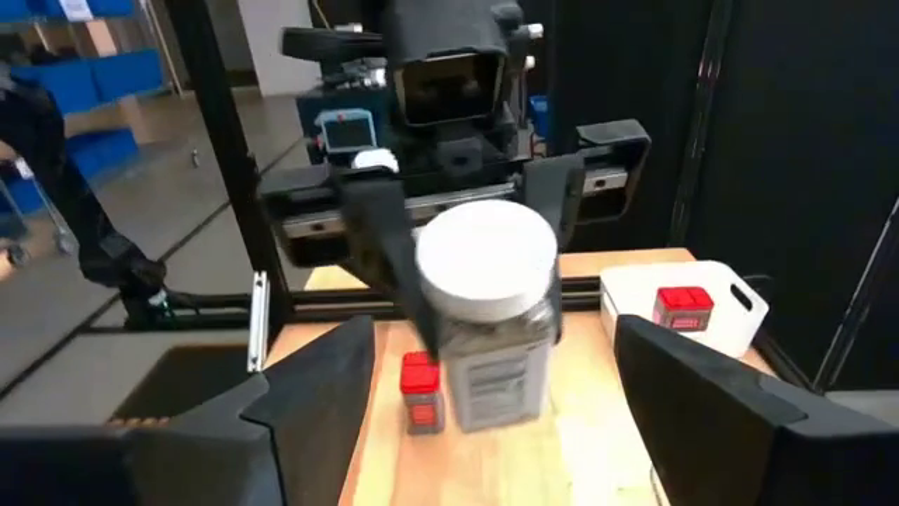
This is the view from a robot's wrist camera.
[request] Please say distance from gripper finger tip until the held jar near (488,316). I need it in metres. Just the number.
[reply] 0.04
